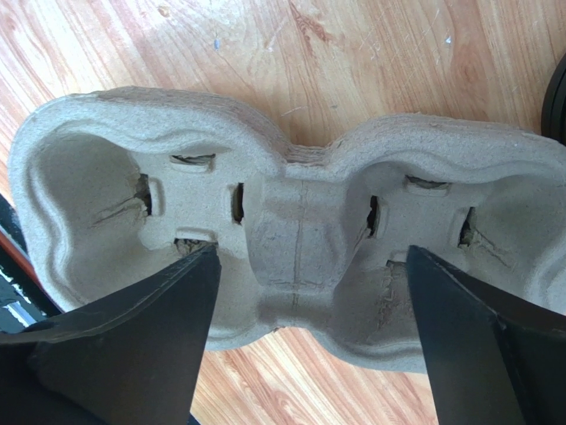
> what depth is the cardboard tray seen at 437,133 at
Tell me briefly.
11.9 cm.
> Need depth of the spot at pixel 249,213 from the camera. Tell me briefly.
Depth: 15.5 cm.
> Q: distance between the spot at pixel 343,28 and the cardboard tray seen at 437,133? Tell me briefly.
8.1 cm
> How far does the camera sit from the spot at pixel 38,287? Tell me briefly.
I'd say 27.1 cm.
> quick q: the spot at pixel 205,186 under 9.8 cm from the cam?
no
> Can you measure the spot at pixel 38,287 to the spot at pixel 205,186? Tell me briefly.
Looks like 17.0 cm.
> how far away is the spot at pixel 112,86 from the camera in this shot
Tell me briefly.
Approximately 19.8 cm.
> Given the spot at pixel 342,226 and the spot at pixel 374,300, return the one farther from the camera. Tell me briefly.
The spot at pixel 374,300 is more distant.
